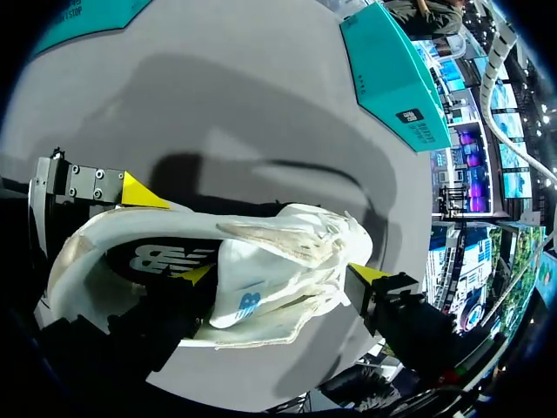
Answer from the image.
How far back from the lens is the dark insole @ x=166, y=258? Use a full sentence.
In this image, the depth of the dark insole @ x=166, y=258 is roughly 9.8cm.
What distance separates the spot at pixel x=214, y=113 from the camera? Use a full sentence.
The estimated depth of the spot at pixel x=214, y=113 from the camera is 16.4cm.
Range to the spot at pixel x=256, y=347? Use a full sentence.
In camera coordinates, the spot at pixel x=256, y=347 has a depth of 17.9cm.
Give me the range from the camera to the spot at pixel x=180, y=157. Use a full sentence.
Seen from the camera, the spot at pixel x=180, y=157 lies at a depth of 14.8cm.
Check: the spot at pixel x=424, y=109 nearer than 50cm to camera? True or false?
True.
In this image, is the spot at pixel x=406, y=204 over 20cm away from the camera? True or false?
True.
